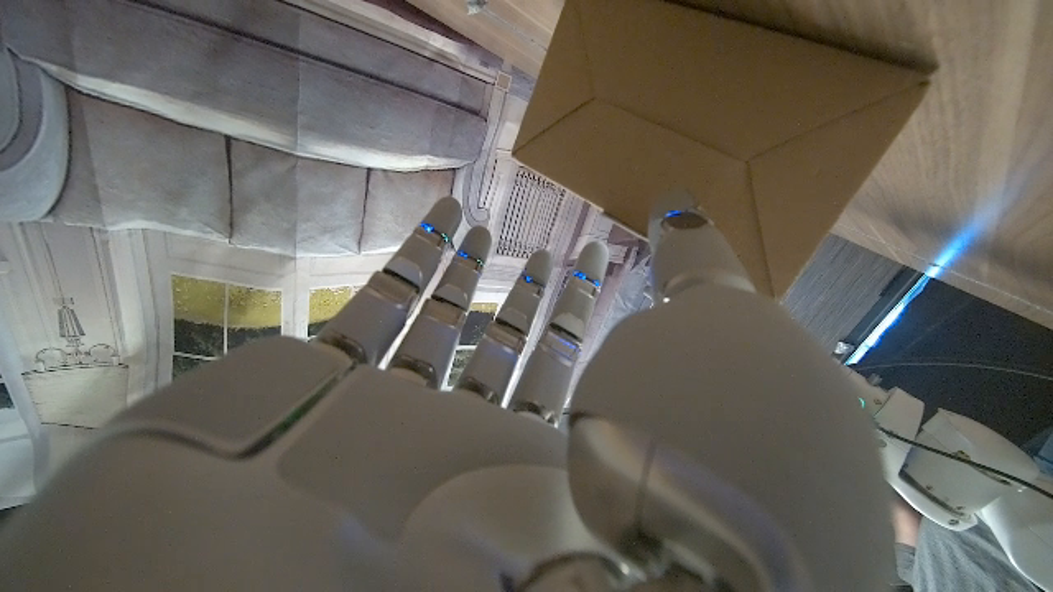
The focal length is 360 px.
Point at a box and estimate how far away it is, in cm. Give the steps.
Position in the image: (724, 115)
Opposite edges: (540, 76), (857, 188)
Span in the image = √((857 - 540)² + (188 - 76)²) = 336 px
Physical span ≈ 14.2 cm
Distance from the camera = focal length · physical span / span in the image = 360 · 14.2 / 336 = 15.2 cm
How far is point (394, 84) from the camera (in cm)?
56.1
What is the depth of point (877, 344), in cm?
156.1
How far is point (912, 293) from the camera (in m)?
1.482
